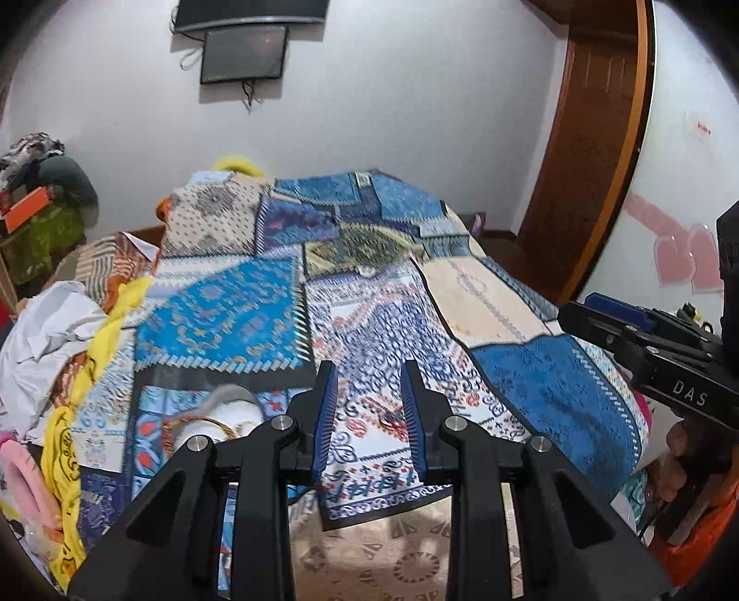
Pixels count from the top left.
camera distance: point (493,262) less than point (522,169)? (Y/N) Y.
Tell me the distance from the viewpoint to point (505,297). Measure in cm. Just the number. 40.7
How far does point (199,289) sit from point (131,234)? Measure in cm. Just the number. 72.3
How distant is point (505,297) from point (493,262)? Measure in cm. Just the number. 14.5
